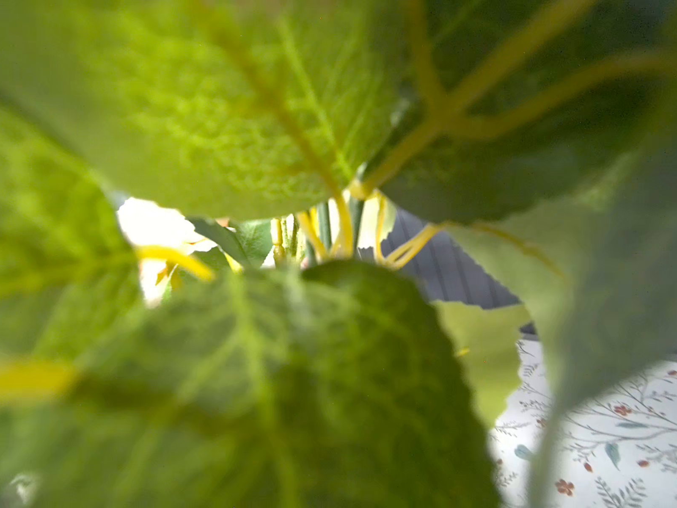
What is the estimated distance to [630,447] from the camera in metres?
0.336

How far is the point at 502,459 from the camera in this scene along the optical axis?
14.61 inches

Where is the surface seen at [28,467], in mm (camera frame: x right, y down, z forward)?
(-50, 32, 45)

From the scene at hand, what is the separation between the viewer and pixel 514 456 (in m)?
0.371

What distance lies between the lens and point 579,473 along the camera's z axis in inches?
13.03

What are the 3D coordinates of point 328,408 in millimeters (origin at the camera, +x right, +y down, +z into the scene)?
(-2, 27, 53)

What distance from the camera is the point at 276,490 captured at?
47mm

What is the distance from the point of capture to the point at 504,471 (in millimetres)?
359

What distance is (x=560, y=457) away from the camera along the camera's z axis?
1.152ft

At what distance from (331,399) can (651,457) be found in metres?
0.469

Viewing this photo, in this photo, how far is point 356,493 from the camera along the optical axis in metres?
0.049

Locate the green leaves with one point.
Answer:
[249,131]

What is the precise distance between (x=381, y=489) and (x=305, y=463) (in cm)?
1.4
